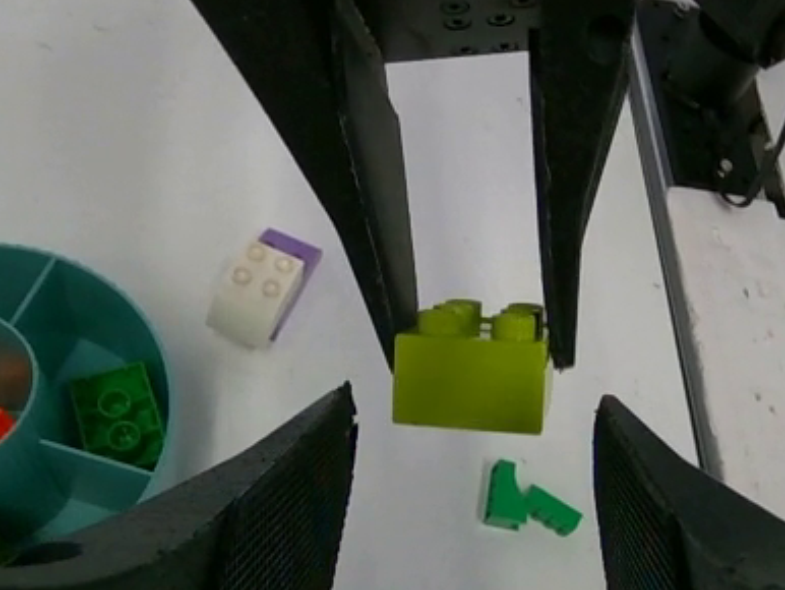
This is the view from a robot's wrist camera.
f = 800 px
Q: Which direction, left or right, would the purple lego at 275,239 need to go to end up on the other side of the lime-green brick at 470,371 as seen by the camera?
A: right
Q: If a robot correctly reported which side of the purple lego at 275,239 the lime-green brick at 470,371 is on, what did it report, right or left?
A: right
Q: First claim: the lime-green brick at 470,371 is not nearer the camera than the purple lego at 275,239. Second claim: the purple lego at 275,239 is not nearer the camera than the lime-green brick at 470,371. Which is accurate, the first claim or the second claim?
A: the second claim
